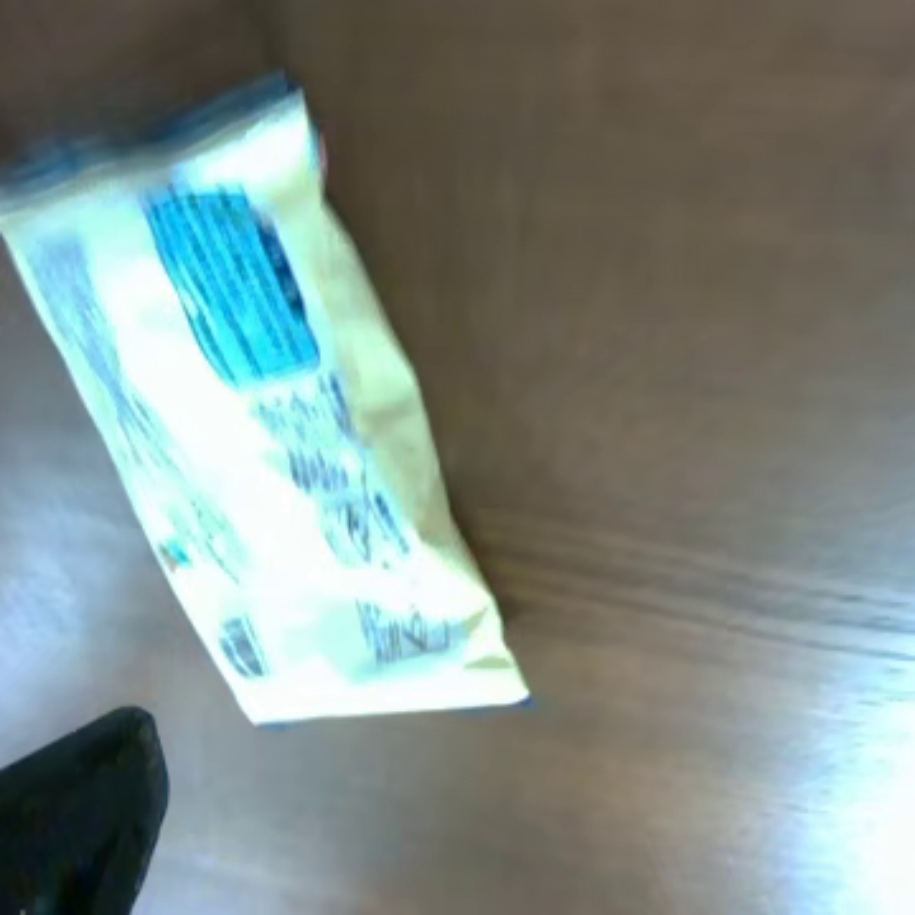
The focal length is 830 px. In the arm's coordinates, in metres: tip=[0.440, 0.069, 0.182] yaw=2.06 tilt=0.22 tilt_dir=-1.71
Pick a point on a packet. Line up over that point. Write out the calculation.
Packet: at (189, 265)
Spot straight below the gripper: (663, 394)
Error right in the picture ≈ -0.138 m
Error up in the picture ≈ 0.043 m
Picture right, in the arm's axes = (cos(yaw), sin(yaw)) = (cos(2.06), sin(2.06)) = (-0.470, 0.883)
Picture up, in the arm's axes = (-sin(yaw), cos(yaw)) = (-0.883, -0.470)
Move = error right × picture right + error up × picture up = -0.138 × (-0.470, 0.883) + 0.043 × (-0.883, -0.470) = (0.027, -0.142) m
Goal = tip + move = (0.440, 0.069) + (0.027, -0.142) = (0.467, -0.073) m
Distance to move = √(0.027² + (-0.142)²) = 0.145 m
Lined up to begin with (within 0.02 m)? 0.145 ≥ 0.02, so no
